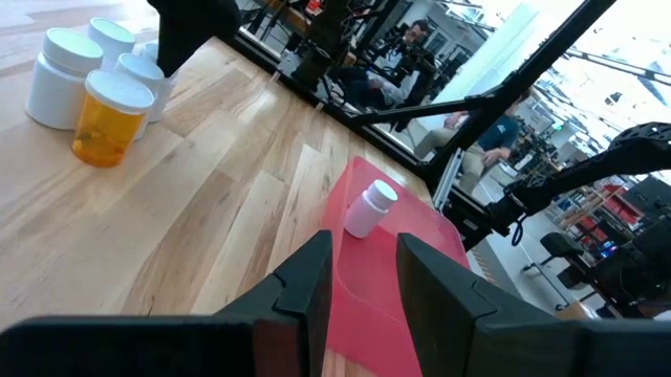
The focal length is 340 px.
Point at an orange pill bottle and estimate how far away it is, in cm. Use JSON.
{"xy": [120, 97], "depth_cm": 25.0}
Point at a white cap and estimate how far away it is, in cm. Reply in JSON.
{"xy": [73, 51], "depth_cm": 25.0}
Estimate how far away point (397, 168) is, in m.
0.792
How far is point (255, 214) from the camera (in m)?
0.359
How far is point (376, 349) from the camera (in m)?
0.280
